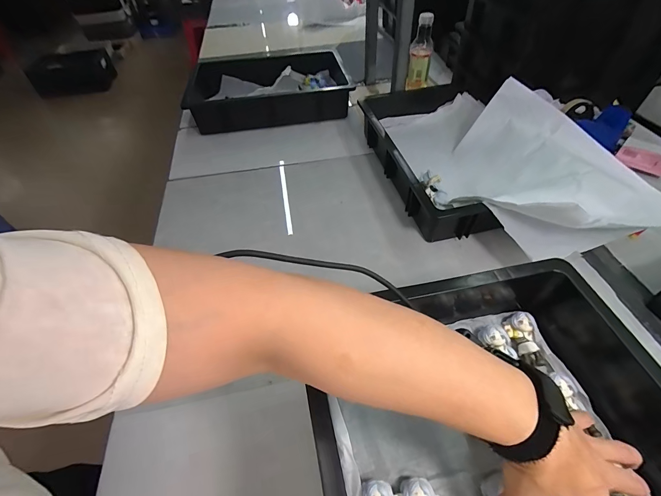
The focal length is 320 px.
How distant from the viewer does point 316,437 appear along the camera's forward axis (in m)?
0.352

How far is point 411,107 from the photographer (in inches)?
33.26

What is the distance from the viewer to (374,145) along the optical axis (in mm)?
809

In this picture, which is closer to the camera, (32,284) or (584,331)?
(32,284)

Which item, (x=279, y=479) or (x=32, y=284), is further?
(x=279, y=479)

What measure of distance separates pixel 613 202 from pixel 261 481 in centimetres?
67.7

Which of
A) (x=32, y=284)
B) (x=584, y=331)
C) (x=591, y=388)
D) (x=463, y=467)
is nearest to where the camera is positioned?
(x=32, y=284)

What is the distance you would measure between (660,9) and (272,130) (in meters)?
0.896

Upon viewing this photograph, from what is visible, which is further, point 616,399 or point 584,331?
point 584,331

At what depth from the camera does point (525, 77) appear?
75.4 cm

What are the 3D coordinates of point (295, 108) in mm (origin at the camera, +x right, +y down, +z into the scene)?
(-95, -375, 869)

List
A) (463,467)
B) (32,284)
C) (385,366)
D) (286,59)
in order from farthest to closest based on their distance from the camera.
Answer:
(286,59)
(463,467)
(385,366)
(32,284)

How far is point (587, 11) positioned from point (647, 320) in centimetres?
61.5

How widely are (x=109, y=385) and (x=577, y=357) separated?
1.476 feet

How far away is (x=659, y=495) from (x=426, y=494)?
208 mm

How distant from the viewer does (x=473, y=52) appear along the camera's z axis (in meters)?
0.882

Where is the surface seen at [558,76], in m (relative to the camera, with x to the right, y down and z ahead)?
(0.544, -0.409, 0.771)

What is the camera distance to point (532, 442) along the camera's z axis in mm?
212

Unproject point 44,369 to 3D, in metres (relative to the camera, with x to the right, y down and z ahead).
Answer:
(-0.107, 0.046, 0.121)

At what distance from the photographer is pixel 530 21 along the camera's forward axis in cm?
66.5

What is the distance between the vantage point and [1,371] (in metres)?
0.115

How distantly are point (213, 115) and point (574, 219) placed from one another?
0.827 meters

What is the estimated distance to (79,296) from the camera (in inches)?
5.03
